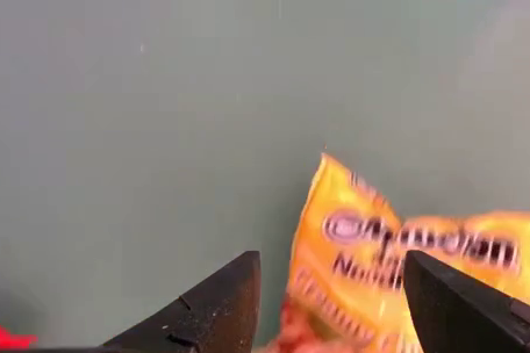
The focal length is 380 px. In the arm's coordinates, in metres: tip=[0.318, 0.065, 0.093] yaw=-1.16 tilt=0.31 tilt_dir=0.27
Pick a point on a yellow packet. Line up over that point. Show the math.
Yellow packet: pixel (362, 260)
Where the gripper would land: (324, 241)
Error right in the image ~ 0.017 m
Error up in the image ~ -0.009 m
Image right, in the arm's axes = (cos(yaw), sin(yaw)) = (cos(-1.16), sin(-1.16)) = (0.399, -0.917)
Image up, in the arm's axes = (-sin(yaw), cos(yaw)) = (0.917, 0.399)
Move = error right * image right + error up * image up = 0.017 * (0.399, -0.917) + (-0.009) * (0.917, 0.399) = (-0.001, -0.019) m
Target = tip + move = (0.318, 0.065) + (-0.001, -0.019) = (0.317, 0.046) m
Distance to move = sqrt((-0.001)**2 + (-0.019)**2) = 0.019 m
Already lined up (within 0.02 m)? 0.019 < 0.02, so yes
